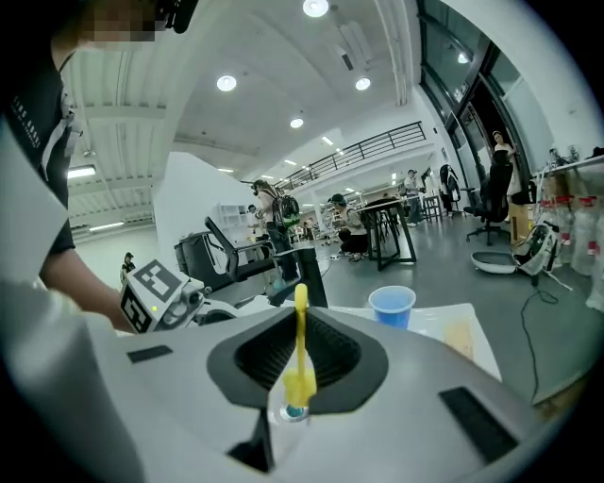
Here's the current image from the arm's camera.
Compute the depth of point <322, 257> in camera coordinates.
9.8 ft.
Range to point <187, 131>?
13.0 ft.
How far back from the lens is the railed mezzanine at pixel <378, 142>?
15.8 ft.
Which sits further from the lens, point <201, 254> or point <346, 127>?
Point <346, 127>.
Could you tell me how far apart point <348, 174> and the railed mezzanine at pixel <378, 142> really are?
6.3 ft.
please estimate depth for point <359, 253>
7.6 ft.
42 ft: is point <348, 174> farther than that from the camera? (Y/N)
N.
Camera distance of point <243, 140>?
19.6 ft.
